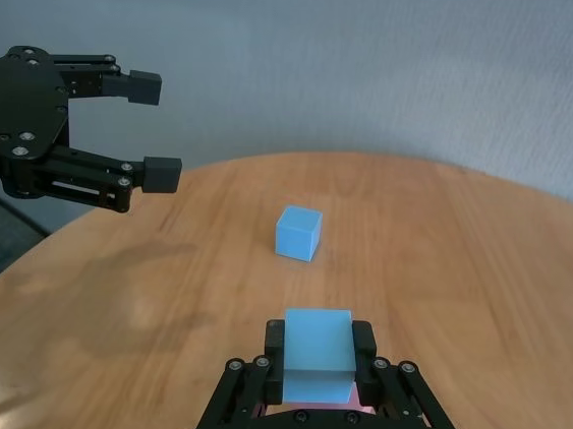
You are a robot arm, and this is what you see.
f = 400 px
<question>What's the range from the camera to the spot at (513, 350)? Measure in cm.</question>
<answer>Somewhere near 25.9cm.</answer>
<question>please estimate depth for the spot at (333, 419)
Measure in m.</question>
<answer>0.103m from the camera.</answer>
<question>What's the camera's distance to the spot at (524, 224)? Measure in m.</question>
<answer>It's about 0.386m away.</answer>
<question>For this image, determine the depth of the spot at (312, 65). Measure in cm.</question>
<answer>Estimated at 54.7cm.</answer>
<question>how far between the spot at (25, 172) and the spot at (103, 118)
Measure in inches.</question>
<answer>Best guess: 31.5in.</answer>
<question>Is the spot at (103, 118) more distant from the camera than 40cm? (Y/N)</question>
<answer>Y.</answer>
